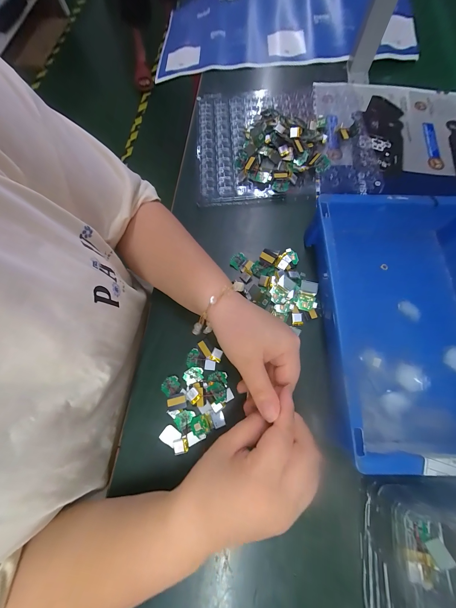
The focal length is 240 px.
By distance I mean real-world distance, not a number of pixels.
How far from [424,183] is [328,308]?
32.2 cm

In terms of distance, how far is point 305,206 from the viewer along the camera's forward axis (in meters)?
0.381

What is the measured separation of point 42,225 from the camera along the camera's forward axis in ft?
0.589

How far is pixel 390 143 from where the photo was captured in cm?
42.3

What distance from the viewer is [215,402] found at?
28.8cm

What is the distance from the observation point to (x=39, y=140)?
188 millimetres

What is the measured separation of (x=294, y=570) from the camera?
244 mm

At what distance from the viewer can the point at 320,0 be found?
1.718 feet

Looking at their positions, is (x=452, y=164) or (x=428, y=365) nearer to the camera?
(x=428, y=365)

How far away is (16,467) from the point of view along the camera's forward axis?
0.510 feet

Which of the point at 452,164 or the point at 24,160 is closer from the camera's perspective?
the point at 24,160

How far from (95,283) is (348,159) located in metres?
0.444

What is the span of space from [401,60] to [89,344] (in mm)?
840

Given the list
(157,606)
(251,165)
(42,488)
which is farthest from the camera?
(251,165)

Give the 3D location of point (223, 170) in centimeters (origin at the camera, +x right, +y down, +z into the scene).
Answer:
(-0.8, -22.8, 40.7)

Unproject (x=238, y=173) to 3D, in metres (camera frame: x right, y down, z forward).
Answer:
(0.018, -0.217, 0.396)

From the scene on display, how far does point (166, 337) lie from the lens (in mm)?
320

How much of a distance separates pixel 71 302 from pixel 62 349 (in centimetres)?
3.7

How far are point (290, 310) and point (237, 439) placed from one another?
171mm

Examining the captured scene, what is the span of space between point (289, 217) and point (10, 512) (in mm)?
426

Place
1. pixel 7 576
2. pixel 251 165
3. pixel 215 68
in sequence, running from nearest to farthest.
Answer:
pixel 7 576
pixel 251 165
pixel 215 68

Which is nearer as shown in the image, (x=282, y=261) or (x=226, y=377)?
(x=226, y=377)

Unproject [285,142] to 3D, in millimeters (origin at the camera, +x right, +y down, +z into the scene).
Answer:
(94, -263, 389)
